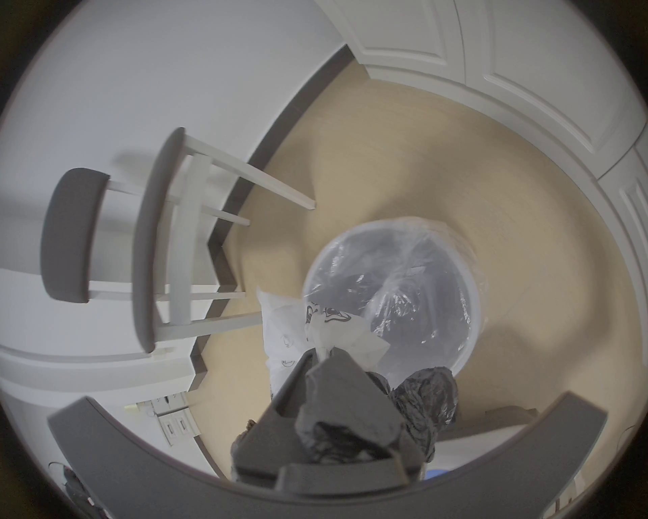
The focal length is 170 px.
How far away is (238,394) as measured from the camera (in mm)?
756

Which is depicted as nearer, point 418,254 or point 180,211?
point 418,254

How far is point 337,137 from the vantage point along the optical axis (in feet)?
1.777

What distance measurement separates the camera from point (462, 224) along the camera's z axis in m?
0.334

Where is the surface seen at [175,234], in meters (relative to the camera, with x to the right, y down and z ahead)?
(-0.234, -0.041, 0.221)

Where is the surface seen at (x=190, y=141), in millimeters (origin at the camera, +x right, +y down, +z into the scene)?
(-244, -216, 228)

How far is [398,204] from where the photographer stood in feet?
1.384

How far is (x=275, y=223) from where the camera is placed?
0.671 metres

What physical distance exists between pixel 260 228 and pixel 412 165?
0.615 meters

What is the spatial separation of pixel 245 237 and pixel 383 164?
66.3 centimetres

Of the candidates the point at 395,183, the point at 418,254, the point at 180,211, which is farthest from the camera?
the point at 395,183

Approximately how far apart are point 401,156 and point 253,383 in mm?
1069

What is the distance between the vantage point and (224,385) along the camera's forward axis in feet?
2.776

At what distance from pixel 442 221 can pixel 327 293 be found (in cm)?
32.6

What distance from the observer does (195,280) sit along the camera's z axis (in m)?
0.631

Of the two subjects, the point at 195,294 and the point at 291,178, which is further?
the point at 291,178

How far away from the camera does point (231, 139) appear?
55.9 cm

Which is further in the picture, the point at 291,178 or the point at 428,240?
the point at 291,178

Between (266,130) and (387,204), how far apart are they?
607 mm

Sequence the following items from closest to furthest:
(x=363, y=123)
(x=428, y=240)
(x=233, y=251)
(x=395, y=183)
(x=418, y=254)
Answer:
(x=428, y=240) → (x=418, y=254) → (x=395, y=183) → (x=363, y=123) → (x=233, y=251)

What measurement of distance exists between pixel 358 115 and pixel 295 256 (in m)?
0.555

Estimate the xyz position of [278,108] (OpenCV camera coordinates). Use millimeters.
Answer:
(-193, -633, 572)

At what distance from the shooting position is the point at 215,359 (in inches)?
35.55
